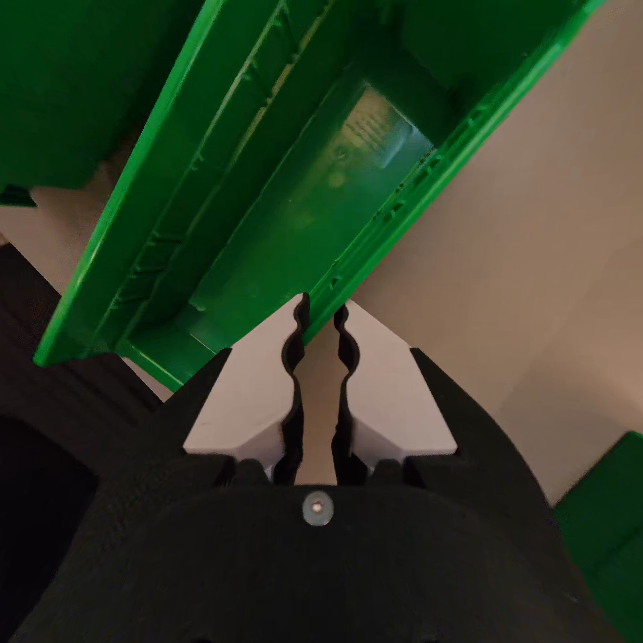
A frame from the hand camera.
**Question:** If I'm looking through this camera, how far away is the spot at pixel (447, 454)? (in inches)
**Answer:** 2.5 in

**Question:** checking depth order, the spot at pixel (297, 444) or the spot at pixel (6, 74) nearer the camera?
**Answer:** the spot at pixel (6, 74)

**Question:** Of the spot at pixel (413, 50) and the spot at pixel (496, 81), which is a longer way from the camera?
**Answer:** the spot at pixel (413, 50)

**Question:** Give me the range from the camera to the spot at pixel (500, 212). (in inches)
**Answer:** 7.4 in

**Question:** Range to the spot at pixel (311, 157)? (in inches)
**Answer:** 7.4 in

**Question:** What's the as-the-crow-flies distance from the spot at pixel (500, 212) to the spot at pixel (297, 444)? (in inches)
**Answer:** 10.0 in

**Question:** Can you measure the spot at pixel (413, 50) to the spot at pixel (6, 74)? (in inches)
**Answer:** 8.4 in

